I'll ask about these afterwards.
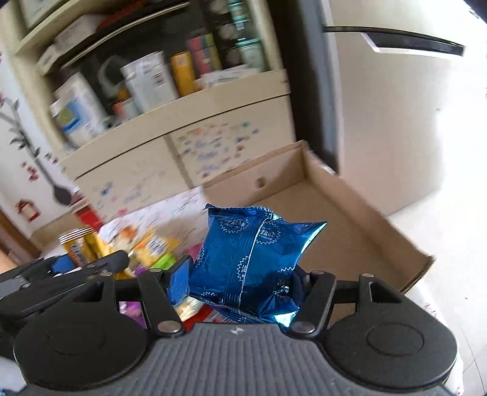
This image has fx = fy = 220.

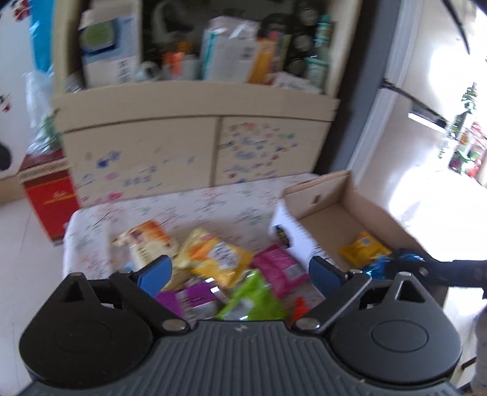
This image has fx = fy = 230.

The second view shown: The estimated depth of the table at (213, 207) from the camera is 41.1 centimeters.
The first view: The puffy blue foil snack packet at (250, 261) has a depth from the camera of 12.5 centimeters.
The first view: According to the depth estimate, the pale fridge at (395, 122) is 39.0 centimeters from the camera.
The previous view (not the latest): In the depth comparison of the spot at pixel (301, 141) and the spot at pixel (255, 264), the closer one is the spot at pixel (255, 264).
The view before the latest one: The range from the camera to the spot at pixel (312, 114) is 51.6 centimeters.
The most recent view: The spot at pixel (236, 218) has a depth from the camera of 39.6 centimeters.
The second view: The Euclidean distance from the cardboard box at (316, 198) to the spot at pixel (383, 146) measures 24.8 centimeters.
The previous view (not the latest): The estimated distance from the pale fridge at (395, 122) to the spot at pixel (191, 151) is 46.8 centimeters.
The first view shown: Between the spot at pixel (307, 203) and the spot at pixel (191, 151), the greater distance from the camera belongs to the spot at pixel (191, 151).
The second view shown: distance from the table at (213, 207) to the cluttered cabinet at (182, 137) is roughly 13.7 centimeters
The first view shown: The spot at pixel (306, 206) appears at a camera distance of 37.2 centimeters.
